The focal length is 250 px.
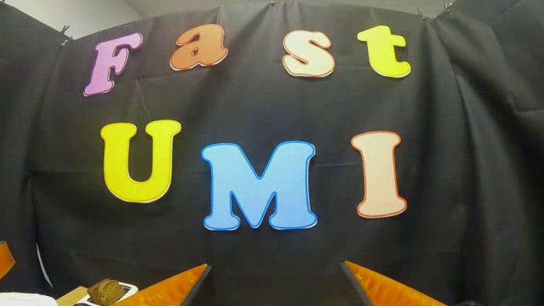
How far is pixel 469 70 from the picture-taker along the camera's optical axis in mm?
655

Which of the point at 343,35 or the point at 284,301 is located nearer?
the point at 284,301

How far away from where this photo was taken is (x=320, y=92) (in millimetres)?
774

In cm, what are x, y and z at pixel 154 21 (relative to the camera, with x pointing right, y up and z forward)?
(-49.8, 64.1, 82.2)

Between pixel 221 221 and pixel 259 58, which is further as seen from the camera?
pixel 259 58

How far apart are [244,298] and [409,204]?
0.629 meters

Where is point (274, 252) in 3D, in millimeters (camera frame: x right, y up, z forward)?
(8, -336, 678)

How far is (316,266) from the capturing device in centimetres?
66.7

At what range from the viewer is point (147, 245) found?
26.54 inches

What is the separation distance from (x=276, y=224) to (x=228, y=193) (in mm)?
177

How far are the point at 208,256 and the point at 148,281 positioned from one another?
0.265 metres

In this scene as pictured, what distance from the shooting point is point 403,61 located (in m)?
0.804

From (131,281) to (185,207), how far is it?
0.391m

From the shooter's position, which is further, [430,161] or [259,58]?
[259,58]

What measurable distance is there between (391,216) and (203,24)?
104.9cm

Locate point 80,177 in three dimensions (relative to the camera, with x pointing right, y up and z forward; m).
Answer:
(-0.694, -0.090, 0.686)

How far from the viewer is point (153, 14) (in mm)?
1858

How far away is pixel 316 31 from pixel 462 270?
112.3cm

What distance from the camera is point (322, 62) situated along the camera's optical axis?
0.798 m

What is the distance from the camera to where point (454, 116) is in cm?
69.4

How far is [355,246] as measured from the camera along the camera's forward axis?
2.212 feet
